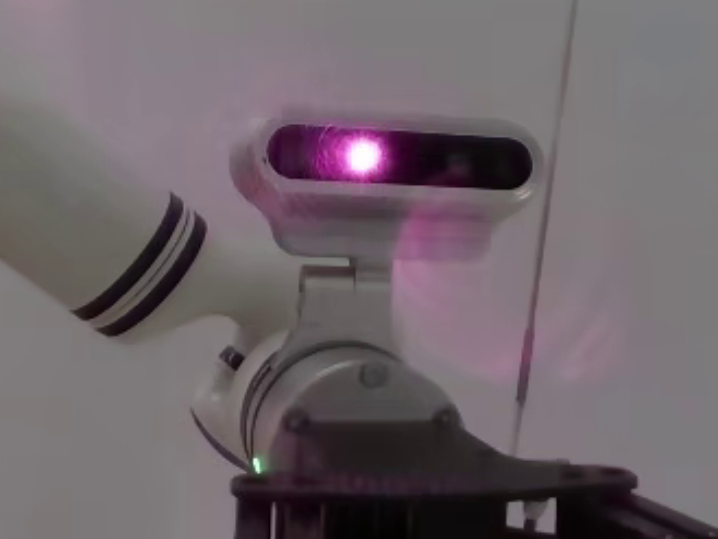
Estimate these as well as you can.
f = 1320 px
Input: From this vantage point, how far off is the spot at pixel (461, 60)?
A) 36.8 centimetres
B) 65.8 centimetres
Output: B
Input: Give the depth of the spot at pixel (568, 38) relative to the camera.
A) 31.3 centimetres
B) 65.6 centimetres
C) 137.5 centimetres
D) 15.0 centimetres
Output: B
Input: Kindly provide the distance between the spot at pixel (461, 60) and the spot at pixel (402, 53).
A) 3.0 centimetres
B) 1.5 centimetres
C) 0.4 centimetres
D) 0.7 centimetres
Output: A
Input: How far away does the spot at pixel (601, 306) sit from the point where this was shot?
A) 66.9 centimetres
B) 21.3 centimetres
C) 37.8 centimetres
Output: A
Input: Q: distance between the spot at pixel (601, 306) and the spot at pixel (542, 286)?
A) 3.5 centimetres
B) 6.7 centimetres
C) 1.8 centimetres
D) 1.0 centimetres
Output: A
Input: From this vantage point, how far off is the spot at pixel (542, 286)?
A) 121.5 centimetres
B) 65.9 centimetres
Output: B
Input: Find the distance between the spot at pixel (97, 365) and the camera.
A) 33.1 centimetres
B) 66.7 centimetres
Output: B
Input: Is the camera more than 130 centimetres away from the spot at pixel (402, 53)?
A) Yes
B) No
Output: B
